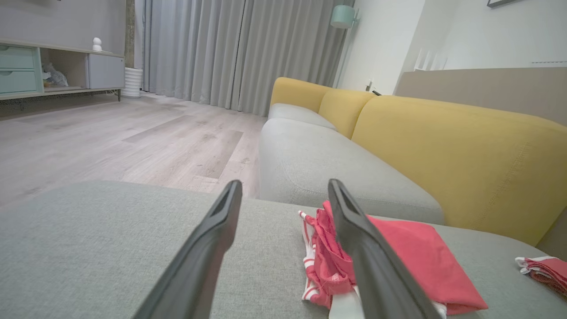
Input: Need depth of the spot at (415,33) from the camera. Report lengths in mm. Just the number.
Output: 1608
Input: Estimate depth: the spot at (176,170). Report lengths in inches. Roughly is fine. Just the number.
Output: 48
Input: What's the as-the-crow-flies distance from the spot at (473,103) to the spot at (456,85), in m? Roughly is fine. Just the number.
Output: 0.18
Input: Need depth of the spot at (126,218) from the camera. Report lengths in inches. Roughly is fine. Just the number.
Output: 11
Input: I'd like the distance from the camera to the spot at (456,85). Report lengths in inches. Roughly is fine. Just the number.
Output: 46
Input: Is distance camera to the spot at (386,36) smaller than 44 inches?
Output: no
